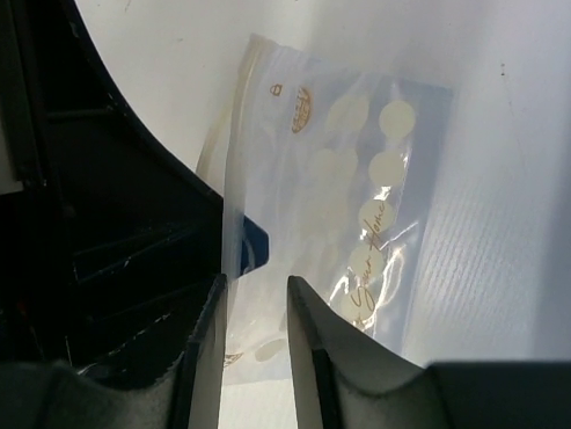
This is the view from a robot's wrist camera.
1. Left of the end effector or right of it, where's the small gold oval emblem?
right
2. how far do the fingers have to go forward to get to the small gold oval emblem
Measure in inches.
5.6 inches
